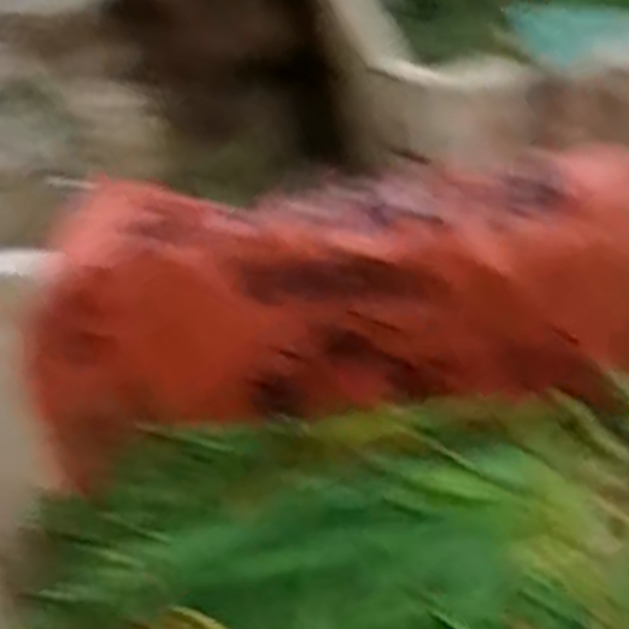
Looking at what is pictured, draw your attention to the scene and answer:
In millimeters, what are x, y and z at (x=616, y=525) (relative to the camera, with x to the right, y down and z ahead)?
(250, 175, 851)

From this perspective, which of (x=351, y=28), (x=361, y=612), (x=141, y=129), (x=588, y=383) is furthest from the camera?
(x=141, y=129)

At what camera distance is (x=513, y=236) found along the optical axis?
0.91m

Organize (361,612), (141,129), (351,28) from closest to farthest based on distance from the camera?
(361,612) → (351,28) → (141,129)

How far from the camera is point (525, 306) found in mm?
947

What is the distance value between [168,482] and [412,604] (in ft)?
1.00

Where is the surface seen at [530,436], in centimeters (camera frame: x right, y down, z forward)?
(19.6, 11.1, 93.7)

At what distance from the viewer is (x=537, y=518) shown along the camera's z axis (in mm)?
869

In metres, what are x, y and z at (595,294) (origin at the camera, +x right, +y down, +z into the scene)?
(0.252, -0.018, 0.928)

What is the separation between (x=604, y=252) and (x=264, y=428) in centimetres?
35.6

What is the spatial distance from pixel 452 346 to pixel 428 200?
0.15 m

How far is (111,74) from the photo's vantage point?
1.98m

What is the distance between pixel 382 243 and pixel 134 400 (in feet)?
0.93

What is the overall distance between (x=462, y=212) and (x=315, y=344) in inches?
7.06

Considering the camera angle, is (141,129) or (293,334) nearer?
(293,334)

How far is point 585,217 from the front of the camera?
2.904 feet

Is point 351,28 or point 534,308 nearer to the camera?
point 534,308

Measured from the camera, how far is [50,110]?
1920 mm

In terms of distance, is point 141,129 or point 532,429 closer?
point 532,429

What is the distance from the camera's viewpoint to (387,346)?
0.97m

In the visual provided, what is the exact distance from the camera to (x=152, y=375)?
0.97 meters

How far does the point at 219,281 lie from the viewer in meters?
0.92

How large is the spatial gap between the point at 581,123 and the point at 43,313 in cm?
62.3
